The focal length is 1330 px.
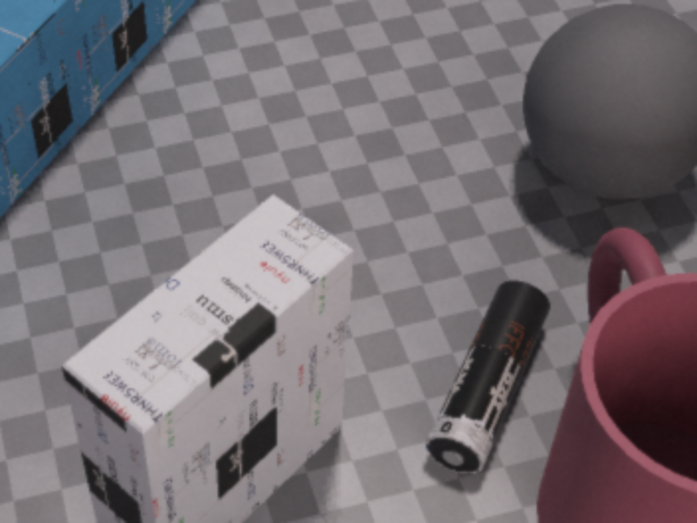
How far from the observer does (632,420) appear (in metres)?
0.416

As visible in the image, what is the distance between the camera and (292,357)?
354 millimetres

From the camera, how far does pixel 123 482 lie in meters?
0.342

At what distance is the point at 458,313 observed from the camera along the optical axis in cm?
44.6
